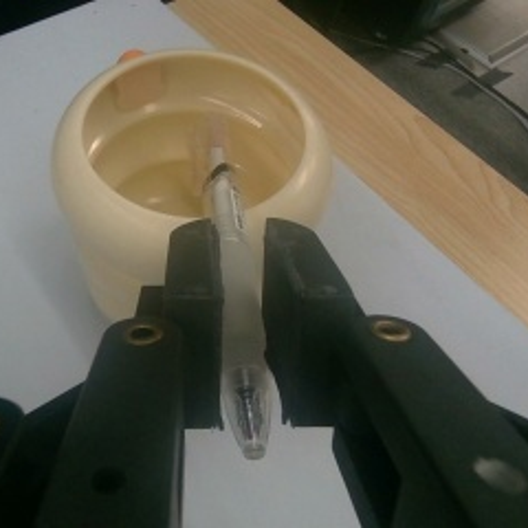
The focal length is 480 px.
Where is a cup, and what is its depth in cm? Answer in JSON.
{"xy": [128, 181], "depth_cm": 22.1}
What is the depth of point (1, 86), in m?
0.32
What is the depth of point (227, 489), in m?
0.20
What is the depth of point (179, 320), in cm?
7.9
